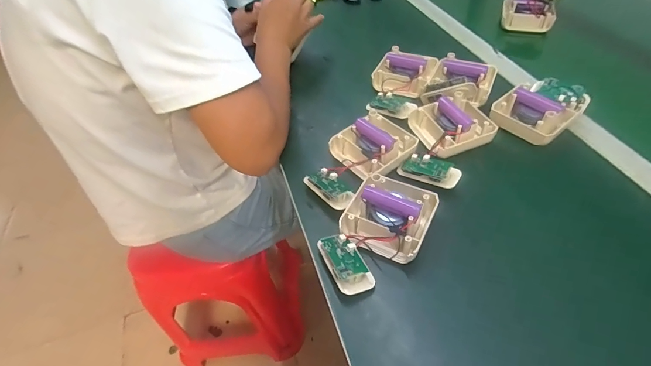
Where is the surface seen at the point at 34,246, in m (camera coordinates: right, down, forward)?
(-1.166, 0.256, 1.417)

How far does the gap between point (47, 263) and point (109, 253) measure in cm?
25.4

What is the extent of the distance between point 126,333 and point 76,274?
30.7 cm

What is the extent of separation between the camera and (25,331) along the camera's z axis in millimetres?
1138

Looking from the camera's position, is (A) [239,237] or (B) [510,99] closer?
(B) [510,99]

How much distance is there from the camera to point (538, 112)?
1.552 ft

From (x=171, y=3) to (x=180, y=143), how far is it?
0.216m

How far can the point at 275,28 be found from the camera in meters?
0.587

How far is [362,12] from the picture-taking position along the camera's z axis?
2.847 feet

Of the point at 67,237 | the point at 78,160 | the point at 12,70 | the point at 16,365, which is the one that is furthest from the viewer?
the point at 67,237

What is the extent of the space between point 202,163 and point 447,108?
39.2cm

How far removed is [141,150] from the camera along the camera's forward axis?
0.507 metres

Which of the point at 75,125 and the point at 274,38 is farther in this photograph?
the point at 274,38

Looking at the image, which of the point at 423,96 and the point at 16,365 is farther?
the point at 16,365

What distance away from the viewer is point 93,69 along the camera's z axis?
0.397m

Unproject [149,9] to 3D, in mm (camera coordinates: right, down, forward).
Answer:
(-174, -172, 352)

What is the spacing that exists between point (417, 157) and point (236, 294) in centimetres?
59.2

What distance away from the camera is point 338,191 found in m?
0.430

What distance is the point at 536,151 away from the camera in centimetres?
48.1

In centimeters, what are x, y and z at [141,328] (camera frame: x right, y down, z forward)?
(-59.5, 47.3, 113.9)

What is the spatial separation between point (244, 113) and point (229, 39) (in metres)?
0.085

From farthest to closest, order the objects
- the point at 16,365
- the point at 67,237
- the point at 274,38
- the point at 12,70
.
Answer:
the point at 67,237 > the point at 16,365 > the point at 274,38 > the point at 12,70

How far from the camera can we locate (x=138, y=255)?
78.0 centimetres
